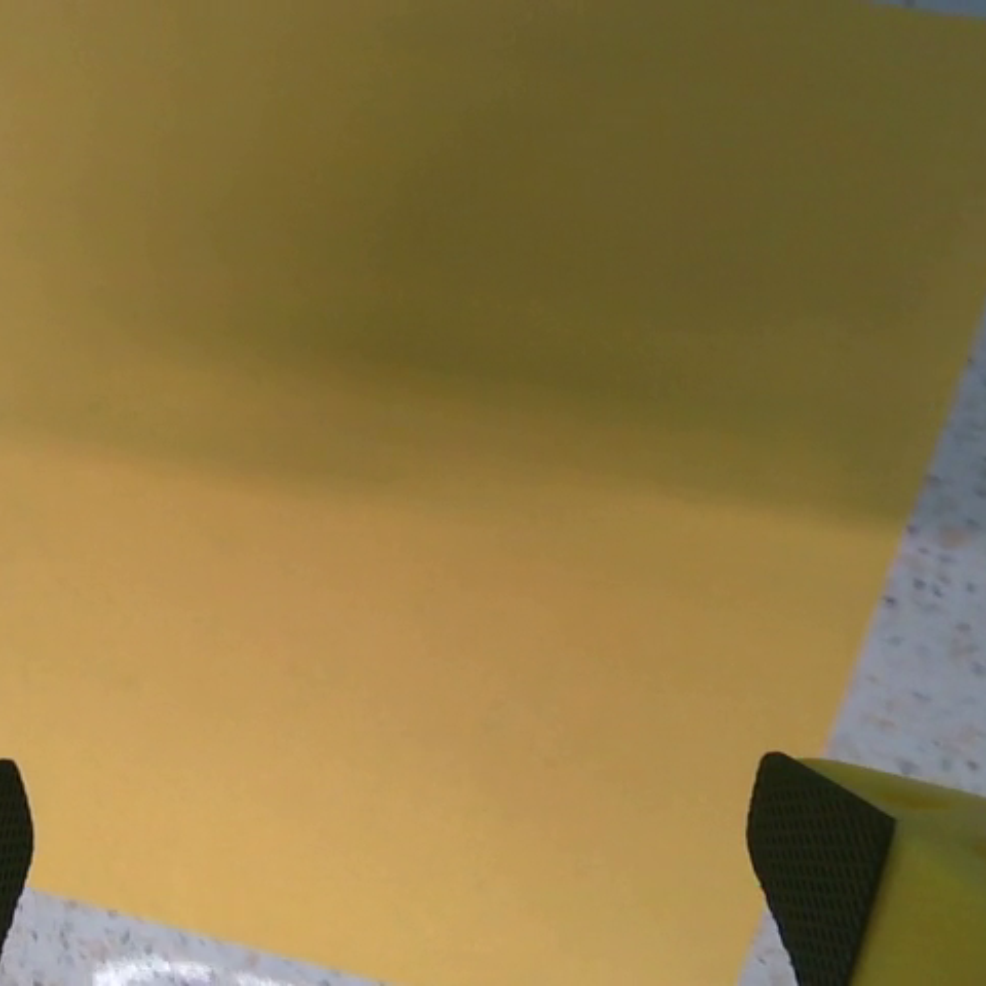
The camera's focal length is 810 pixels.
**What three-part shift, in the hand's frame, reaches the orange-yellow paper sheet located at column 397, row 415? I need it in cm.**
Right 0.2 cm, up 2.4 cm and forward 6.3 cm

